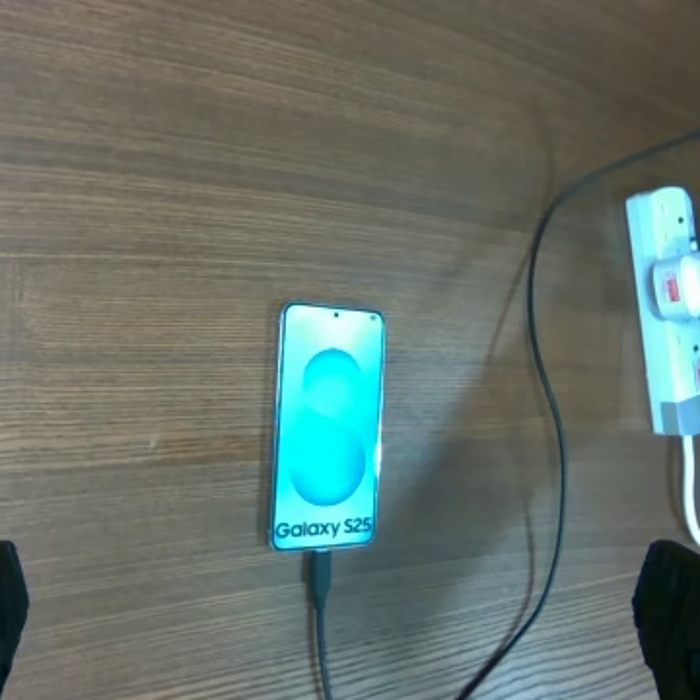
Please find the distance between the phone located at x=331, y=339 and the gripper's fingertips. 291 millimetres.
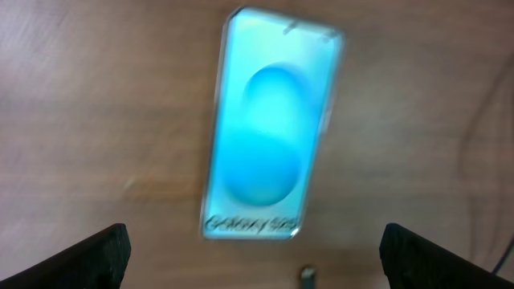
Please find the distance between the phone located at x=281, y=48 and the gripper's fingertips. 108 millimetres.
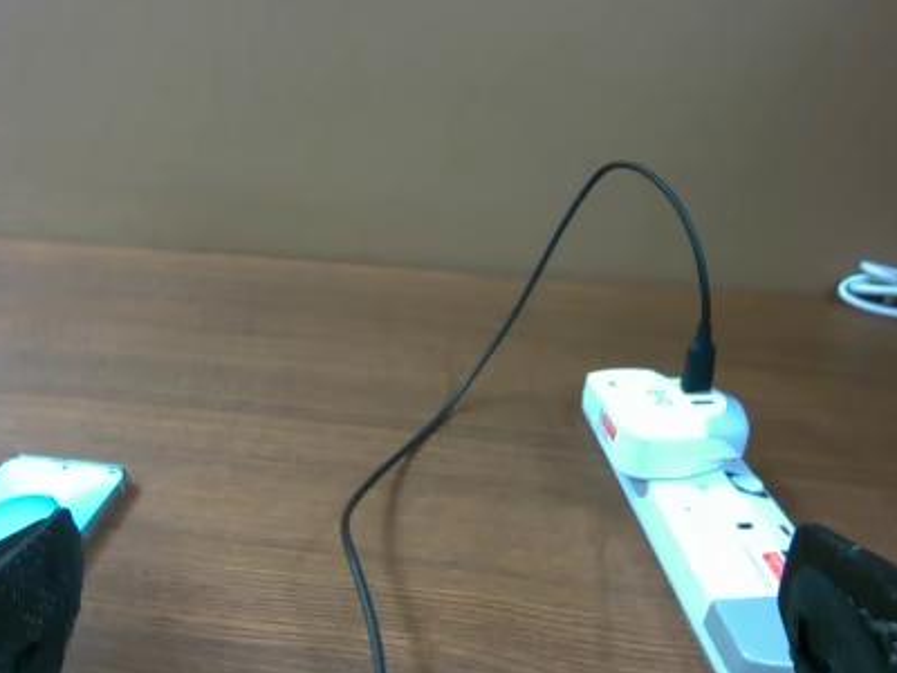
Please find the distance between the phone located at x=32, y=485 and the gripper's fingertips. 336 millimetres.
